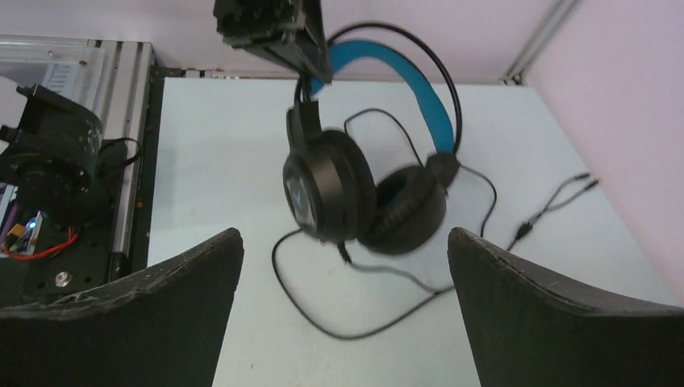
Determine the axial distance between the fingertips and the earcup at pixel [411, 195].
Around 4.6in

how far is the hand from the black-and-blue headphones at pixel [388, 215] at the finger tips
Around 6.4in

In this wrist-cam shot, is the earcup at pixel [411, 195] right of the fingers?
Yes

